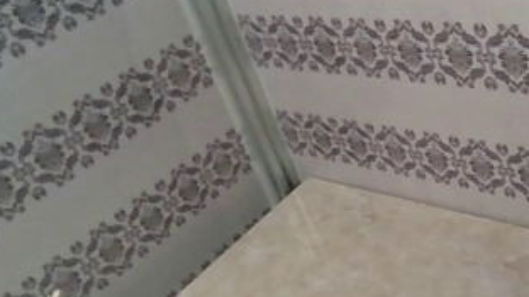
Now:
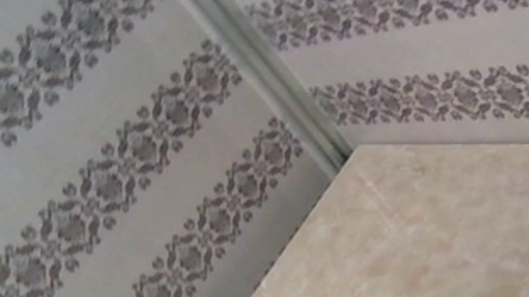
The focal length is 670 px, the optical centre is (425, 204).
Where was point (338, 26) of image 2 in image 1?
[330, 60]
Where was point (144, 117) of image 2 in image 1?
[107, 95]
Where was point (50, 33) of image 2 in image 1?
out of view
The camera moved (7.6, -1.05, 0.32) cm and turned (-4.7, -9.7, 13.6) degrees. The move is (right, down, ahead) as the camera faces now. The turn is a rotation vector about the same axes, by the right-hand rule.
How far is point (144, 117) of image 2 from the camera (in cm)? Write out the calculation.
In image 1: (107, 95)
Lens distortion: small
Corrected for the turn = (107, 95) rotated by (4.7, 9.7, -13.6) degrees = (211, 108)
Shift in x = 211 − 144 = 67 px
Pixels from centre = 211 − 425 = -214 px
Depth = (focal length × move right − pixels from centre × move ahead) / shift = (670 × 7.6 − (-214) × 0.32) / 67 = (5092 − (-68.48)) / 67 = 5160.48 / 67 = 77.0 cm
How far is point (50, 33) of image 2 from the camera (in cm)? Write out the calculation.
In image 1: out of view, so can't triangulate
Estimated depth ≈ 69.2 cm
